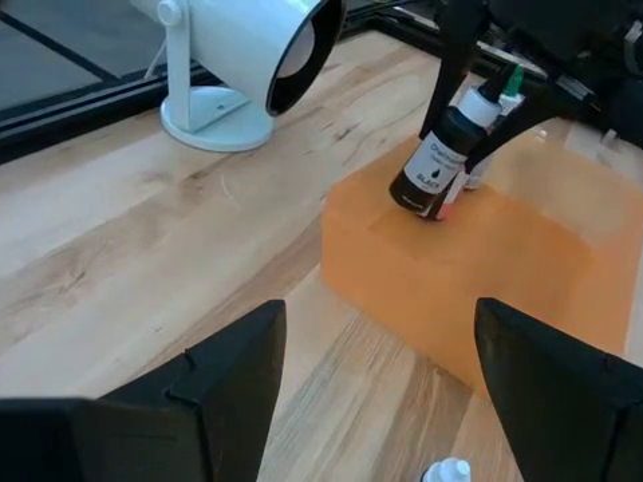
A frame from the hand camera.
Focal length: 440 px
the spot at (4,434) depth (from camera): 4 centimetres
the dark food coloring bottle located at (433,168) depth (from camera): 31 centimetres
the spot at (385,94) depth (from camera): 57 centimetres
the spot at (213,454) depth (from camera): 7 centimetres
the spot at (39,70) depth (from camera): 208 centimetres
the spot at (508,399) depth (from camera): 9 centimetres
